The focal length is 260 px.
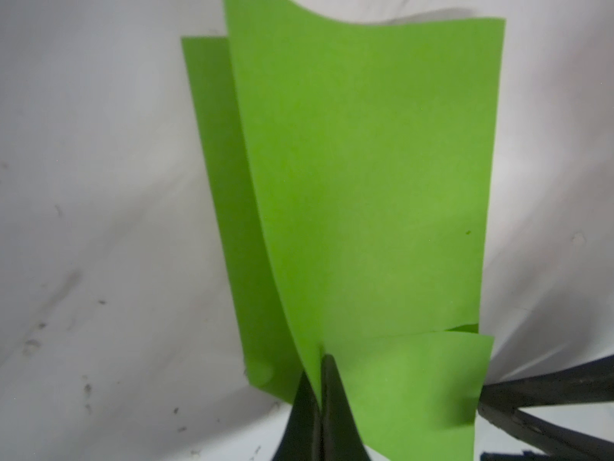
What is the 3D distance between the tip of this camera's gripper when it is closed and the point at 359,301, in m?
0.03

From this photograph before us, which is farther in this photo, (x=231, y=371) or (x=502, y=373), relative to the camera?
(x=502, y=373)

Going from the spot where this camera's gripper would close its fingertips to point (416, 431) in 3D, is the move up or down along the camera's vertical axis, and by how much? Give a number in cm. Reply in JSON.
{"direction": "down", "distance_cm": 3.6}

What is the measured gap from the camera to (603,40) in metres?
0.10

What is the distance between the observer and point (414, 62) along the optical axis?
3.19 inches

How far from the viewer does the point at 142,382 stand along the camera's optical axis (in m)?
0.09

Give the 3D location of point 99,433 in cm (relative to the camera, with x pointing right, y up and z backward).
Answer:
(-6.4, -5.9, -8.5)

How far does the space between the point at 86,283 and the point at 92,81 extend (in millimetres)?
49

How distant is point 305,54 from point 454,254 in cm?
8.6

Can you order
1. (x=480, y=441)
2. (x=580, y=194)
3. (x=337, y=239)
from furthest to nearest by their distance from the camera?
(x=480, y=441)
(x=580, y=194)
(x=337, y=239)

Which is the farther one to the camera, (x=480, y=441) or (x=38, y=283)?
(x=480, y=441)

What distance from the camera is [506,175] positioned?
0.324ft

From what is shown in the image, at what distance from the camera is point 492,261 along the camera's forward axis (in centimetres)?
10.7

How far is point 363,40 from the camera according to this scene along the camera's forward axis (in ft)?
0.25

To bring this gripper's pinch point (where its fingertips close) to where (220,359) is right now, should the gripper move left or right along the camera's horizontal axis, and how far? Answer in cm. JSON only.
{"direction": "left", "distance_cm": 3.3}

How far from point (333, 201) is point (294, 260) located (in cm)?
2.3

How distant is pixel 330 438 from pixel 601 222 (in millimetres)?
158

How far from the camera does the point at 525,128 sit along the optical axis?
0.10m

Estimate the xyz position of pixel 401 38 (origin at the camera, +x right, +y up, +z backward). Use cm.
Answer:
(3.0, 5.7, -7.9)

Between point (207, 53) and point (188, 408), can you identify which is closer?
point (207, 53)

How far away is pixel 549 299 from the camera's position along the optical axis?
12.2cm

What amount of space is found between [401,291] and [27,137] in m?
0.12

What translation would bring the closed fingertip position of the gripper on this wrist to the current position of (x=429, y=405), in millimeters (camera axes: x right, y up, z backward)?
(51, -24, -19)

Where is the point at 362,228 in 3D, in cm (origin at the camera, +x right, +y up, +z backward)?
(2.0, 0.1, -9.1)

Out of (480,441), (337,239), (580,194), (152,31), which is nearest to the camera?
(152,31)

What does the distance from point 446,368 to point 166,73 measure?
5.63 inches

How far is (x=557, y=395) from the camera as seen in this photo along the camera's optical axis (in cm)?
10.6
